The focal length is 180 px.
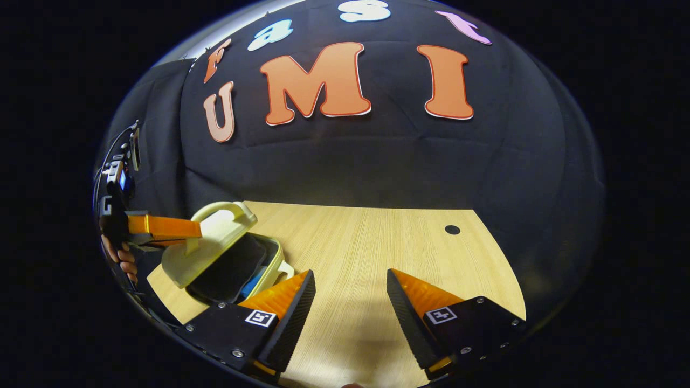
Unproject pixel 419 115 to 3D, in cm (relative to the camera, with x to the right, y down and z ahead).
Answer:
(19.9, -26.1, 39.6)

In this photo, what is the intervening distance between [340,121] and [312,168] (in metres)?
0.208

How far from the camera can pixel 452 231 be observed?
463 millimetres

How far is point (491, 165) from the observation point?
1.348ft

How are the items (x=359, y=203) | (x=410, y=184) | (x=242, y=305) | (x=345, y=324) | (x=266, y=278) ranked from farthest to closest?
(x=359, y=203), (x=410, y=184), (x=266, y=278), (x=345, y=324), (x=242, y=305)

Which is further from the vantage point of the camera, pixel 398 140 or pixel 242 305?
pixel 398 140

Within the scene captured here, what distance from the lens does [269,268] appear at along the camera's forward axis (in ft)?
1.029

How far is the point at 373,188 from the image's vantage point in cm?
57.7

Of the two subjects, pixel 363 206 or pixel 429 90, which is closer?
pixel 429 90

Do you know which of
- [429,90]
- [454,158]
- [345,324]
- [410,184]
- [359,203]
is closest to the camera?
[345,324]

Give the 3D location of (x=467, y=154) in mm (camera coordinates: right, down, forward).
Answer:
(368, -156, 423)

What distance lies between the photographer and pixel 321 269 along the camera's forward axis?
0.393 meters

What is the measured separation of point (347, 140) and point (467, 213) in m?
0.517

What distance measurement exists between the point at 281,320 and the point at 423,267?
38.9 centimetres

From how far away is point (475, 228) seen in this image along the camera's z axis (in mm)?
457

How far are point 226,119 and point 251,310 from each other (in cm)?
73.9

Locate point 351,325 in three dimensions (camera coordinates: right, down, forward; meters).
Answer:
(0.007, 0.275, 0.249)

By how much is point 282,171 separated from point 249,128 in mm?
232

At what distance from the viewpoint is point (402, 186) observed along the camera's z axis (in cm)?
55.1

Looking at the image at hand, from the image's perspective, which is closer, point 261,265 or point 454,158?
point 261,265

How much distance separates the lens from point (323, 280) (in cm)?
36.0

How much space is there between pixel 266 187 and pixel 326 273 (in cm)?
47.7

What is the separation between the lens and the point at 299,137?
0.507 meters
